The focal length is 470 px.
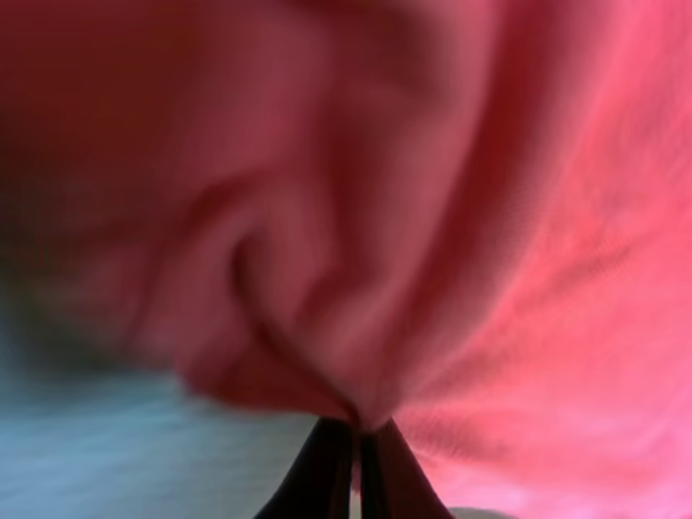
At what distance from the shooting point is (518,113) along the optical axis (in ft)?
0.342

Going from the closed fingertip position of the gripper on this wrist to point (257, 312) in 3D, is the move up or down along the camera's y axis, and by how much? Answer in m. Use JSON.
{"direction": "up", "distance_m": 0.023}

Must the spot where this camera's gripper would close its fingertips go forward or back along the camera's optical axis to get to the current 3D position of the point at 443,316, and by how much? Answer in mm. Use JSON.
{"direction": "forward", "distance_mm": 23}

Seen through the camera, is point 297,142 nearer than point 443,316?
Yes

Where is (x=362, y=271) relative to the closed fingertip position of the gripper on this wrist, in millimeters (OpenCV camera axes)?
(2, -31, 9)

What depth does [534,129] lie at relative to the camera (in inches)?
4.18

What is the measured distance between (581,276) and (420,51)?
0.280 ft

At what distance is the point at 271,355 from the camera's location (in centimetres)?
10.1

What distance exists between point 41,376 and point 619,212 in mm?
147

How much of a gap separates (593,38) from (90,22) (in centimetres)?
9.9

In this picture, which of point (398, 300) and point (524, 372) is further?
point (524, 372)

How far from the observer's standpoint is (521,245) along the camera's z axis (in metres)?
0.118

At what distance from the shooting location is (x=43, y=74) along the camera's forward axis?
0.072m

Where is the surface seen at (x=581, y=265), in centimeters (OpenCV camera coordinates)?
(6.9, 0.2, 13.5)

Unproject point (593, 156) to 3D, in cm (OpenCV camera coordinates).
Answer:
(6.4, -2.7, 11.9)

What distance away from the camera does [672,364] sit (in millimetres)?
178

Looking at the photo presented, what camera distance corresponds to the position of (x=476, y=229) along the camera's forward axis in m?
0.113

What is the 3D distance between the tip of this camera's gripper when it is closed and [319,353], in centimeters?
1.8

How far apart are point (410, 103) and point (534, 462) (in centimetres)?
13.0

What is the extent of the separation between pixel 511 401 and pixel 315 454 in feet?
0.289

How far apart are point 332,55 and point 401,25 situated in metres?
0.015

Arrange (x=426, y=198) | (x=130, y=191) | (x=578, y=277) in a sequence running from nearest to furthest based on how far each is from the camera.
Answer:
(x=130, y=191), (x=426, y=198), (x=578, y=277)

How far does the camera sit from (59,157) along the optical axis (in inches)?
3.03

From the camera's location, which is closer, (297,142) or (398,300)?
(297,142)

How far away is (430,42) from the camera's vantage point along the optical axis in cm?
9.0

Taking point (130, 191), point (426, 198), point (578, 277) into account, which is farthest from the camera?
point (578, 277)

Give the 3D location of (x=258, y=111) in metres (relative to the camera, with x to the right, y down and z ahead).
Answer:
(-0.016, -0.027, 0.086)
